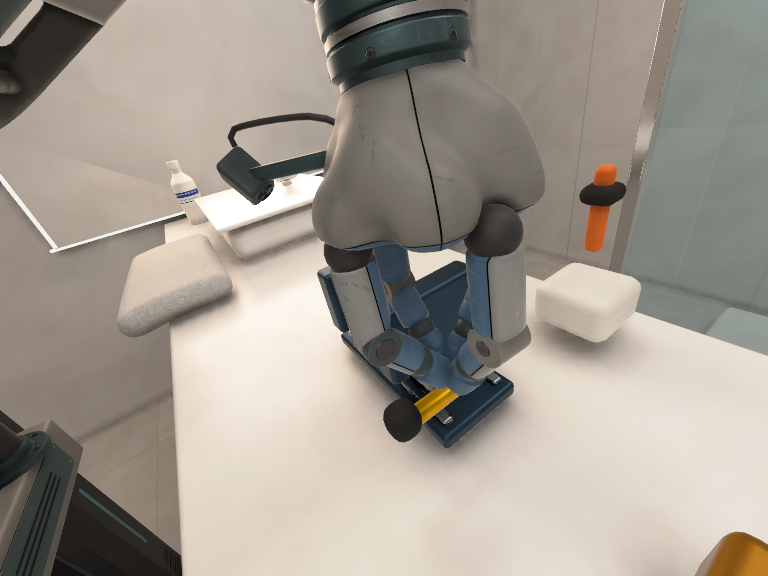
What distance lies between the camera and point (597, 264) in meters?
2.058

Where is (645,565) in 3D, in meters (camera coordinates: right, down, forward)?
(0.178, 0.189, 0.211)

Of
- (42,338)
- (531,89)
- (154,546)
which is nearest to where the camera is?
(154,546)

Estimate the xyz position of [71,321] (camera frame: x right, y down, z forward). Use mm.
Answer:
(-1450, 155, 1439)

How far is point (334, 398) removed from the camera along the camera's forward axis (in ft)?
1.265

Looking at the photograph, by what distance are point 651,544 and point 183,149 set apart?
1830 millimetres

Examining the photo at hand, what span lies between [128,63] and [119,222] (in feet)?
2.106

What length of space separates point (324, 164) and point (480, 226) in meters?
0.085

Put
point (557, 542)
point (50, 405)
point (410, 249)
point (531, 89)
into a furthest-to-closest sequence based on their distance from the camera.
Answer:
point (531, 89)
point (50, 405)
point (557, 542)
point (410, 249)

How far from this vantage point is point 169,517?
3.898 ft

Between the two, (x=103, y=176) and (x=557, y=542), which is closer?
(x=557, y=542)

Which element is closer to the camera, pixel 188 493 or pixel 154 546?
pixel 188 493

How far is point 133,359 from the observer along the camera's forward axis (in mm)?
1631

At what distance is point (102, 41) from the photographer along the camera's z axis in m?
1.181

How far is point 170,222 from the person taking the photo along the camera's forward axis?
1521mm

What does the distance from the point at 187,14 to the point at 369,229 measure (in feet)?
5.895

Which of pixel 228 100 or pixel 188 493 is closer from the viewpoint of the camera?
pixel 188 493

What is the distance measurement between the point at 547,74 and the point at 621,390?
215.7 centimetres

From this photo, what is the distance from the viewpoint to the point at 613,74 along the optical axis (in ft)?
5.199

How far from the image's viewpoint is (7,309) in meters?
1.309

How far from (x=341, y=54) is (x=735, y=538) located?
29.1cm

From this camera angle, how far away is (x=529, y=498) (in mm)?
257

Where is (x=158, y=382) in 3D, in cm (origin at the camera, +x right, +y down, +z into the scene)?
(-126.3, 52.9, 173.7)
